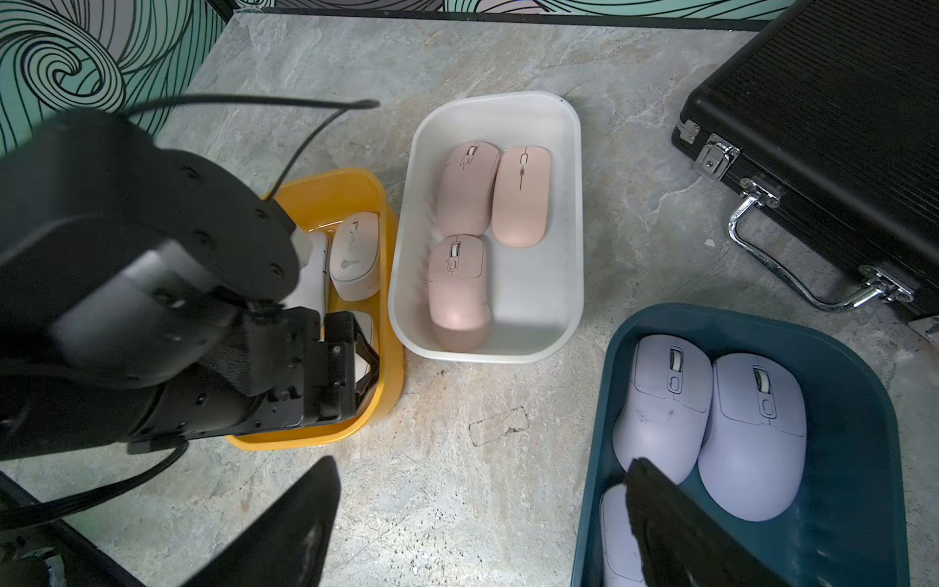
**Question:** need to line the fingers up with the dark teal tub located at (853, 406), which way, left or right?
**Answer:** right

**Question:** pointing line of jaws within 0.04 meters of the white tub located at (533, 304)
True or false?
**Answer:** false

**Question:** How far is the lavender mice located at (660, 402) beyond where the jaws currently end, along the gripper axis?
**Answer:** 0.124 meters

**Question:** Looking at this frame, should the TCP go left to align with the lavender mice located at (660, 402)? True or false?
**Answer:** false

